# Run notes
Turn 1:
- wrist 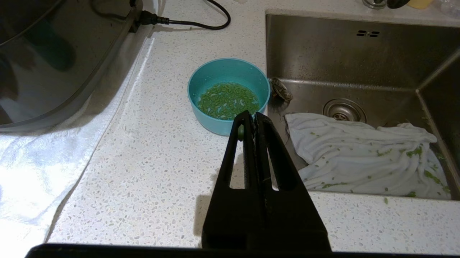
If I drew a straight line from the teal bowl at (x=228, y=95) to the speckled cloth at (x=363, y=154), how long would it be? About 37.8 centimeters, straight-line.
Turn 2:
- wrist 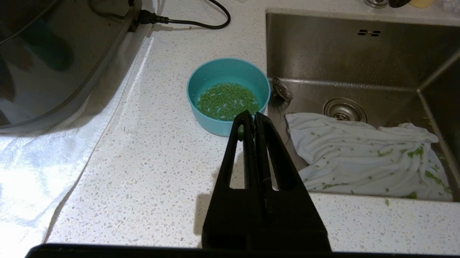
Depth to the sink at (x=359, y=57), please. 55.6 centimeters.
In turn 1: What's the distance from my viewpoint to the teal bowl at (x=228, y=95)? Close to 32.5 centimeters.
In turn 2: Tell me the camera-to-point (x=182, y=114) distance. 33.4 centimeters, roughly.
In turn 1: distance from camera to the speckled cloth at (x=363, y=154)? I'd estimate 52.2 centimeters.
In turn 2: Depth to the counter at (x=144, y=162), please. I'd say 29.5 centimeters.
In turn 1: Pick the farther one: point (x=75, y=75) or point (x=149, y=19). Point (x=149, y=19) is further.
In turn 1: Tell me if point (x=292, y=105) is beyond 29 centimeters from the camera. Yes.
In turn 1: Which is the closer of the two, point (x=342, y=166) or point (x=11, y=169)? Looks like point (x=11, y=169).
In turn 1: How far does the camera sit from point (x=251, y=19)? Estimated at 44.6 centimeters.
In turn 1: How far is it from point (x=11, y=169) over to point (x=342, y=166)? The distance is about 55.5 centimeters.
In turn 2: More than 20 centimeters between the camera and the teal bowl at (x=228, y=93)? Yes.
